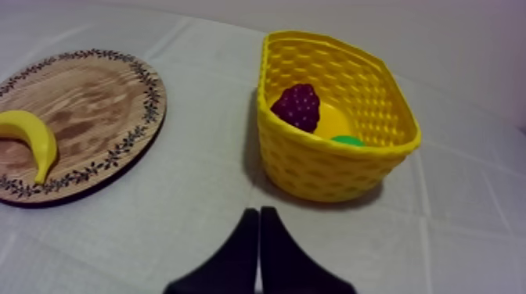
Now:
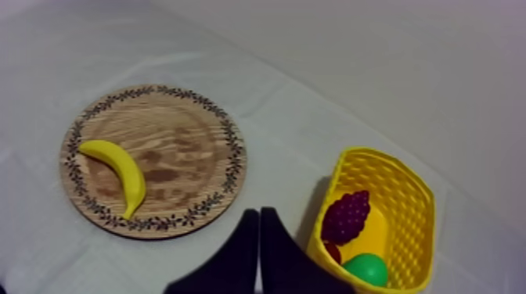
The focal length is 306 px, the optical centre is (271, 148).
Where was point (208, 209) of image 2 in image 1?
[132, 145]
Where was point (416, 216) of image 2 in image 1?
[374, 92]
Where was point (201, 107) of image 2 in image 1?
[107, 59]
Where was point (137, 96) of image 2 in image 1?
[39, 70]
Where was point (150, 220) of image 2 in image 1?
[67, 176]
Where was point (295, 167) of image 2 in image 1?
[221, 86]
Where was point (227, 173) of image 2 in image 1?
[145, 105]
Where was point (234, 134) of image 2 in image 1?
[146, 71]
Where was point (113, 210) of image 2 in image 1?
[25, 180]
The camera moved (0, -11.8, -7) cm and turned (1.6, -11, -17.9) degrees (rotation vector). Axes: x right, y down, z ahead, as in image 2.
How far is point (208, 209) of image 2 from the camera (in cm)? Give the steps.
Same point in image 1: (132, 145)
Lens distortion: too large to triangulate
Depth by eye ≈ 41.0 cm
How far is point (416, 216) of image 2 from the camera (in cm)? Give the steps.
Same point in image 1: (374, 92)
Lens distortion: too large to triangulate
Depth by eye ≈ 44.0 cm
